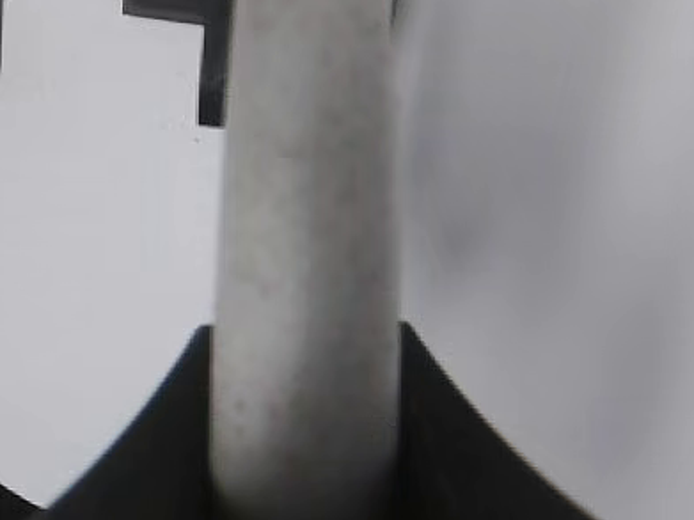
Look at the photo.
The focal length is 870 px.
The point at column 441, row 105 is at a depth of 270 millimetres.
Seen from the camera, the point at column 183, row 233 lies at a depth of 281 millimetres.
From the point at column 0, row 22 to the point at column 183, row 233 it is 84 millimetres.
The point at column 593, row 256 has a depth from the camera of 295 millimetres.
